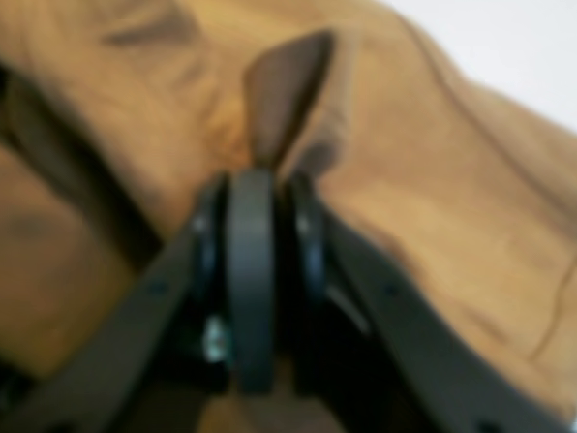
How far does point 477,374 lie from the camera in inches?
2.56

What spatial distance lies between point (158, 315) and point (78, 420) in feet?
0.070

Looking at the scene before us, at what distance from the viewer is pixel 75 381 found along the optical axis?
2.51 inches

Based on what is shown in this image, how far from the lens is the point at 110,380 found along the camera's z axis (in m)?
0.064

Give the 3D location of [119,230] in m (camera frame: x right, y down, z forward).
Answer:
(-0.050, 0.004, 0.154)

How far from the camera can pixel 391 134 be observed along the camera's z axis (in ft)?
0.584

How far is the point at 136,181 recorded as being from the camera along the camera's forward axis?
0.140m

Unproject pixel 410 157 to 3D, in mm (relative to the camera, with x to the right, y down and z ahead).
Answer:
(40, -19, 179)

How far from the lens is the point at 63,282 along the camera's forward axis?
150 mm

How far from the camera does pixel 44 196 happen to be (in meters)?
0.151

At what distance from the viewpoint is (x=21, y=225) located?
0.486 ft

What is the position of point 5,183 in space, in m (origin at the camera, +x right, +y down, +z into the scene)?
(-0.081, -0.009, 0.148)

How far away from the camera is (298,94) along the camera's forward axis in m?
0.134

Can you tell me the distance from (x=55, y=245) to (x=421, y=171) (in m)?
0.118
